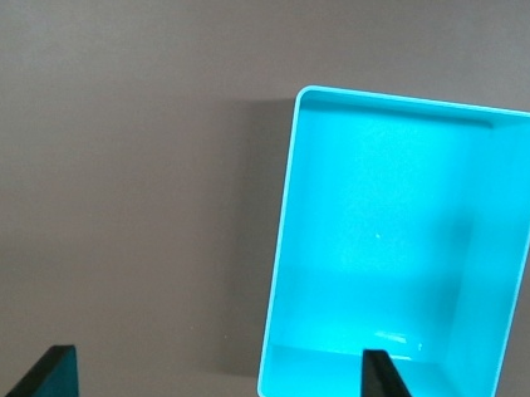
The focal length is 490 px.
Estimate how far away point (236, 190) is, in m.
0.564
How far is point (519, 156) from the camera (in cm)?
47.6
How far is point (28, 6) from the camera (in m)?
0.537
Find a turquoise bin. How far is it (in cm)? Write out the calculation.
Location: (412, 194)
Opposite edges: (278, 241), (522, 273)
Size in the image = √((522 - 278)² + (273 - 241)²) = 246 px
Actual size ≈ 25.4 cm
Distance from the camera = focal length × actual size / size in the image = 490 × 25.4 / 246 = 50.6 cm
